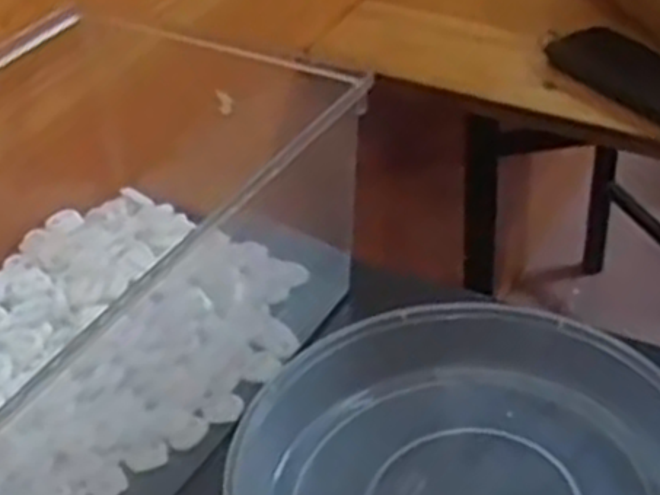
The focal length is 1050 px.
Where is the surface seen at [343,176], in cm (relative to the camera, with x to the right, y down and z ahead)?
(0.9, -4.2, 63.6)

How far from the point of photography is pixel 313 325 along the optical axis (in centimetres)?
65.0

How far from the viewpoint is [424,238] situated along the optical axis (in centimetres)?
138.2

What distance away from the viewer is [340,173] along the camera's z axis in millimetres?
633

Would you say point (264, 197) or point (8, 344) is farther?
point (264, 197)

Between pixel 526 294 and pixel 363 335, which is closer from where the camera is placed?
pixel 363 335

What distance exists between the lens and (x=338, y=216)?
0.662 meters

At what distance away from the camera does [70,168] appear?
726 millimetres

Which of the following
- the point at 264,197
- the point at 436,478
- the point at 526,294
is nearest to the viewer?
the point at 436,478

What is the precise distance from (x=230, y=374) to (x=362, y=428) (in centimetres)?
8.4

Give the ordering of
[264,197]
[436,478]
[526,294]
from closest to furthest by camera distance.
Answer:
[436,478]
[264,197]
[526,294]

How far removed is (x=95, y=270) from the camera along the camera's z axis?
63.9cm

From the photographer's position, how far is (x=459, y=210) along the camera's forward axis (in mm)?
1291

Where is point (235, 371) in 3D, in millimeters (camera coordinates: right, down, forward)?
(-53, 71, 601)

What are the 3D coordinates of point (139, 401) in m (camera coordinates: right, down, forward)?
(-0.102, 0.084, 0.579)

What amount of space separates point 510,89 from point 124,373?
45.4 cm

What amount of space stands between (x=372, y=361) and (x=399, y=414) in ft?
0.113

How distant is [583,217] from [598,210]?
3.0cm

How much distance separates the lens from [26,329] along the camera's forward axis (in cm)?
60.8

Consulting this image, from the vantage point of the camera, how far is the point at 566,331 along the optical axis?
575mm

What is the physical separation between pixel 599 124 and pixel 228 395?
418 mm

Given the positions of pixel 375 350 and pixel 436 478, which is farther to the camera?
pixel 375 350

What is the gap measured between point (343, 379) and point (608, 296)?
4.614 ft
